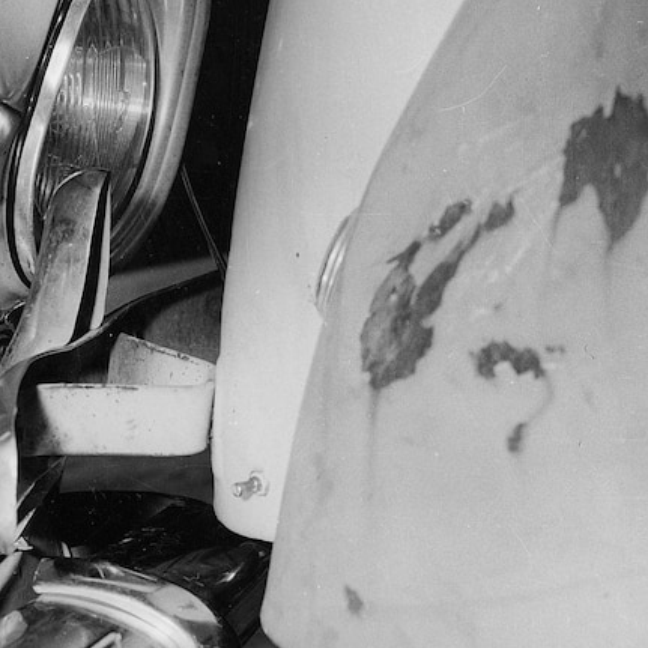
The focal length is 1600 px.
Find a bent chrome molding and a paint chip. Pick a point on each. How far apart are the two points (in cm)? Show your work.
Bent chrome molding: at (32, 339), depth ≈ 102.5 cm
Paint chip: at (611, 161), depth ≈ 86.1 cm
Offset across the image ≈ 34.2 cm
Depth offset = 102.5 - 86.1 = 16.4 cm
Straight-line distance = √(offset across the image² + depth offset²) = √(34.2² + 16.4²) = 37.9 cm
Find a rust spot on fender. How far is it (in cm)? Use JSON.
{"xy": [415, 299], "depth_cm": 89.9}
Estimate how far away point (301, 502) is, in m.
0.952
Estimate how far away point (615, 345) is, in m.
0.862
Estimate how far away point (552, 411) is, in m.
0.865
